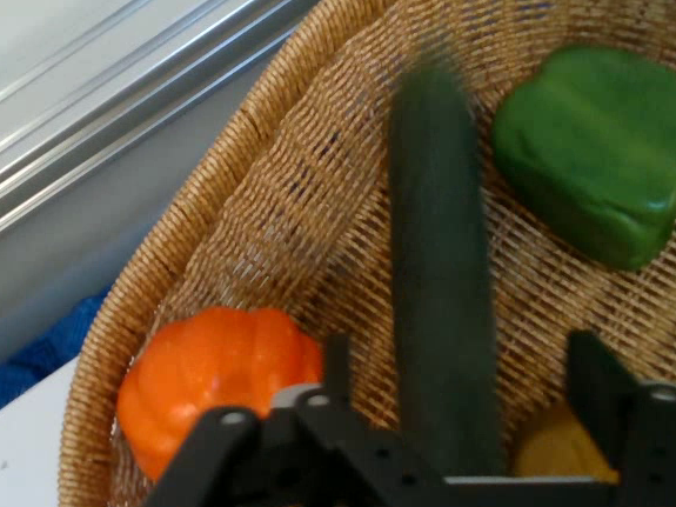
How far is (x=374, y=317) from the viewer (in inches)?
12.66

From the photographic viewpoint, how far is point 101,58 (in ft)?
1.396

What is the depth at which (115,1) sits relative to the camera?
1.418 ft

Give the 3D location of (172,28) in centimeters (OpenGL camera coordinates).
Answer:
(-9.9, 13.5, -42.5)

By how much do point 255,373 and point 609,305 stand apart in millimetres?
157

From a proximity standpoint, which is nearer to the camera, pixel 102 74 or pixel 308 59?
pixel 308 59

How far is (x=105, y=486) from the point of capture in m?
0.273

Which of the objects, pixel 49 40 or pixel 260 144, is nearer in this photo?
pixel 260 144

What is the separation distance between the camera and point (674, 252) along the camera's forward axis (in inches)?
12.07

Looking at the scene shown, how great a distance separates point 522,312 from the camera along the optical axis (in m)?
0.311

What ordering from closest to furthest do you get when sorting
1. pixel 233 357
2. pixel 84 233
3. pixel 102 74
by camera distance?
pixel 233 357 < pixel 102 74 < pixel 84 233

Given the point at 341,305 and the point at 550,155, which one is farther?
the point at 341,305

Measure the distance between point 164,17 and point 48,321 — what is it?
0.974 feet

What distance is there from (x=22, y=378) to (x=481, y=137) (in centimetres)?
44.3

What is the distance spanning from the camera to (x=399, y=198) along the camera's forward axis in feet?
0.994

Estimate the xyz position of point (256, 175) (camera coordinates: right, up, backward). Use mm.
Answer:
(-34, 33, -298)

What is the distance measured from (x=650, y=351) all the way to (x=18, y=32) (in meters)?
0.386

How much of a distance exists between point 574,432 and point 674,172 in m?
0.097

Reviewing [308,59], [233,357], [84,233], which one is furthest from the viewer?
[84,233]

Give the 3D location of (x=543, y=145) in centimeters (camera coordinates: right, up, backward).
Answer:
(7.8, 4.1, -27.1)

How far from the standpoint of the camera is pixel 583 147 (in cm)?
26.5

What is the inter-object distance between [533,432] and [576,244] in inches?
3.36

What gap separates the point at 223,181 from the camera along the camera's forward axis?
0.940 feet
